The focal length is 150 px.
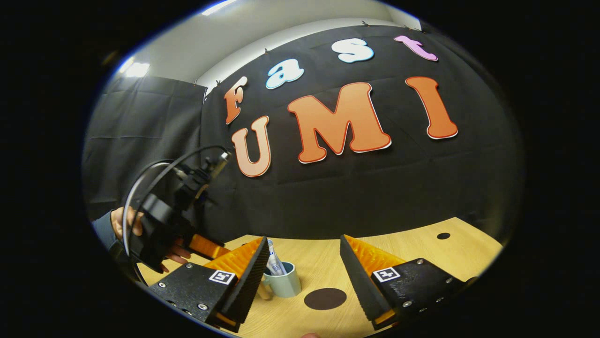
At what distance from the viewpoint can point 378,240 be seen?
0.434m

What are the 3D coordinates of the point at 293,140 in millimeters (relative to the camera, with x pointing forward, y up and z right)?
(608, 155, -31)

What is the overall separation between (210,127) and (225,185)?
476 millimetres

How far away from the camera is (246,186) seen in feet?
2.486

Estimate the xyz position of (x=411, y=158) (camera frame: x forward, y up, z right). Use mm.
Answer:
(405, 56, 371)

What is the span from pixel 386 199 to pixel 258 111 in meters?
0.740

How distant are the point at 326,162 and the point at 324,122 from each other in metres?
0.169

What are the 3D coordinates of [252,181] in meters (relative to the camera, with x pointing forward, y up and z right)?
(0.734, -0.049, -0.241)

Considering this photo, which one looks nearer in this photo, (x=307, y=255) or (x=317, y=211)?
(x=307, y=255)

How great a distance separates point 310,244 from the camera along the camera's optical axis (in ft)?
1.783

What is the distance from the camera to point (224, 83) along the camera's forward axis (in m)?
0.880

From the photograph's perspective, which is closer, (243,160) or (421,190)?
(421,190)

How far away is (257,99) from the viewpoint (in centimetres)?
70.8

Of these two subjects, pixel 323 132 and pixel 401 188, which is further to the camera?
pixel 323 132

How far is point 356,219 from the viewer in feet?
1.681

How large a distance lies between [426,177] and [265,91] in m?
0.858

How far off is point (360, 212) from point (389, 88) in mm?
548

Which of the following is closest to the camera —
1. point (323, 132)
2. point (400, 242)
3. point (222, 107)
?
point (400, 242)

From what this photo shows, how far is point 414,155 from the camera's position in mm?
399

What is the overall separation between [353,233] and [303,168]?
35.4cm

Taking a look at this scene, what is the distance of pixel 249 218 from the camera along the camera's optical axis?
0.764 meters

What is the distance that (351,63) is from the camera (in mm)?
458

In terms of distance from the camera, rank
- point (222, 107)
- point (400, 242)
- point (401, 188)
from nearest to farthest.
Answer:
point (400, 242) → point (401, 188) → point (222, 107)
